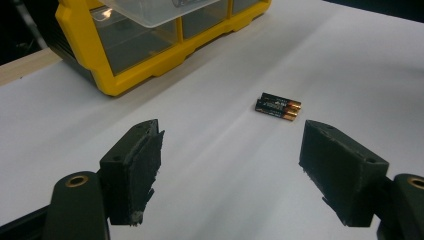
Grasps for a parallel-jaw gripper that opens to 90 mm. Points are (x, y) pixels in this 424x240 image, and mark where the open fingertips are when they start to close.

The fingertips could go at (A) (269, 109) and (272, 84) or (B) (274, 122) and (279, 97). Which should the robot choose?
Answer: B

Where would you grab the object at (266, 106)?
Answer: [[248, 104], [305, 109]]

